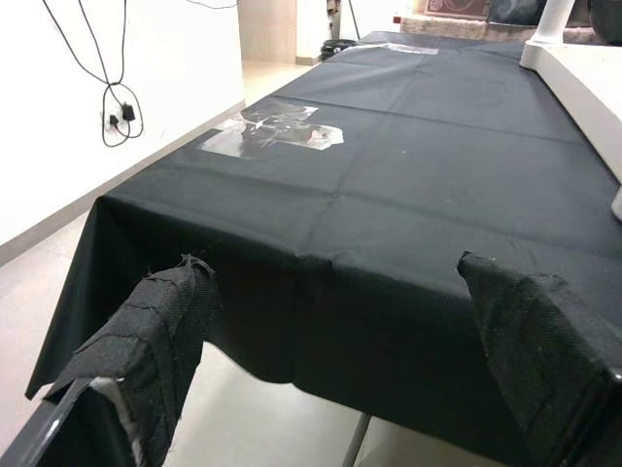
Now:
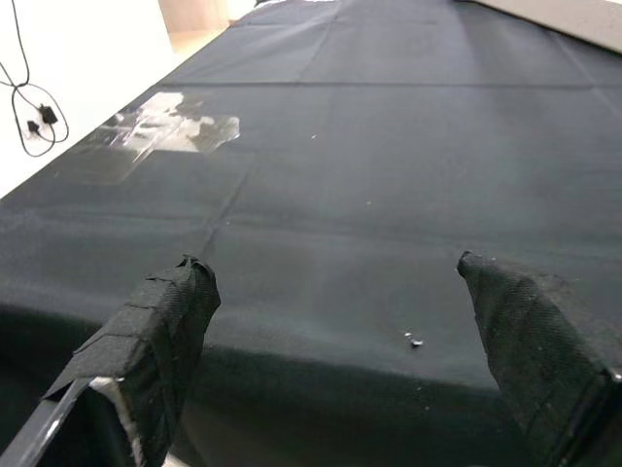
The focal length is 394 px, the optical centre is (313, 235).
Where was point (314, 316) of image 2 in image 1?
[411, 260]
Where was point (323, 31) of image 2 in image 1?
[406, 76]
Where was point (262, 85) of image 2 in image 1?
[358, 109]
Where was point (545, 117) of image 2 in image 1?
[593, 166]
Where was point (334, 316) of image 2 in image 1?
[426, 262]
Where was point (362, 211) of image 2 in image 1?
[444, 205]
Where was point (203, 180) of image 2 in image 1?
[319, 166]
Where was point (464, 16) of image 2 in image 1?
[529, 82]
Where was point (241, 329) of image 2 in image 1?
[359, 259]
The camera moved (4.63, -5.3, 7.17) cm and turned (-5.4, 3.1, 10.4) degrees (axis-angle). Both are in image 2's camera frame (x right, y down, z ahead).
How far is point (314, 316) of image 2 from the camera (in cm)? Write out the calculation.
Same point in image 1: (411, 260)
Lens distortion: small
Corrected for the turn = (411, 260) rotated by (5.4, -3.1, -10.4) degrees = (388, 207)
Parallax in y = 207 - 316 = -109 px
Pixels from centre = 207 - 235 = -28 px
Depth = (focal length * move down - pixels from centre * move ahead) / parallax = (394 * (-5.3) - (-28) * 7.17) / (-109) = (-2088.2 - (-200.76)) / (-109) = -1887.44 / (-109) = 17.3 cm
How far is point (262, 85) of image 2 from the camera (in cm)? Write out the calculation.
Same point in image 1: (358, 109)
Lens distortion: small
Corrected for the turn = (358, 109) rotated by (5.4, -3.1, -10.4) degrees = (310, 63)
Parallax in x = 310 - 262 = 48 px
Pixels from centre = 310 - 313 = -3 px
Depth = (focal length * move right - pixels from centre * move ahead) / parallax = (394 * 4.63 - (-3) * 7.17) / 48 = (1824.22 - (-21.51)) / 48 = 1845.73 / 48 = 38.5 cm
